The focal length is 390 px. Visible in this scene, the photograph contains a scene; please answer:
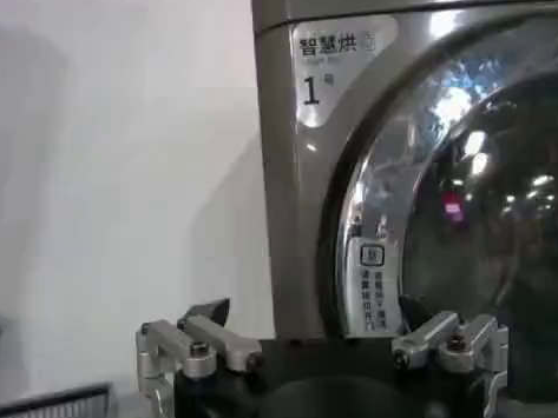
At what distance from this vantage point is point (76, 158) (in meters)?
1.208

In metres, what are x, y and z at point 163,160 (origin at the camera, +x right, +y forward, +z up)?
(-0.346, 1.189, 0.146)

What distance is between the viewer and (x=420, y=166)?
1.376ft

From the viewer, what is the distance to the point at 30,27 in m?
1.245

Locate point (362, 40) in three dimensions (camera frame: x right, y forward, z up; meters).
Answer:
(0.096, 0.438, 0.192)

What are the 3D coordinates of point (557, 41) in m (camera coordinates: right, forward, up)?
(0.312, 0.418, 0.188)

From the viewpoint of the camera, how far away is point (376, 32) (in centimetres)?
43.7

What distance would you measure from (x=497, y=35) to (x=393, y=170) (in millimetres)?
192

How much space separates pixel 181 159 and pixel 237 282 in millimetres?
404

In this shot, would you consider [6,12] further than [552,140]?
Yes

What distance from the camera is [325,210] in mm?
452

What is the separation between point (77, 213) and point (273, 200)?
36.73 inches

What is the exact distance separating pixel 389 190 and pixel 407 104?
98 millimetres

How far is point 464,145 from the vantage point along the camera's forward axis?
1.432 feet

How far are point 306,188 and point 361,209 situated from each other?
7.1 cm

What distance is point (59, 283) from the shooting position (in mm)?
1185

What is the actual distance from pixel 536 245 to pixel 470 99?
200 mm

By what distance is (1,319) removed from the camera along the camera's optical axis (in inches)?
46.78

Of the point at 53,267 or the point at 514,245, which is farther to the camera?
the point at 53,267

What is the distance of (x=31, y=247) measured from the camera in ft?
3.931
